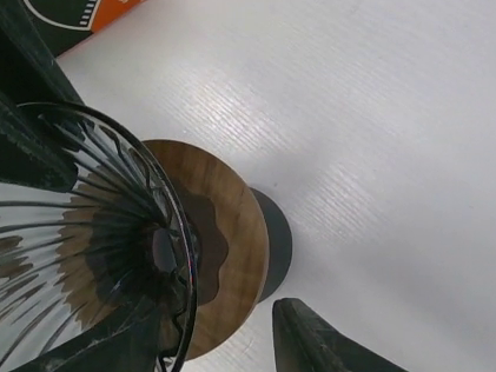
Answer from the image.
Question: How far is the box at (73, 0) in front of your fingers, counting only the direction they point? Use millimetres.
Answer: 264 mm

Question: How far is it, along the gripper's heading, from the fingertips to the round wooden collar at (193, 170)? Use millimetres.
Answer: 71 mm

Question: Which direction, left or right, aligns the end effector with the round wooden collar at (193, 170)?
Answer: left

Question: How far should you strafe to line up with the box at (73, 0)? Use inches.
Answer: left by 4.2 in

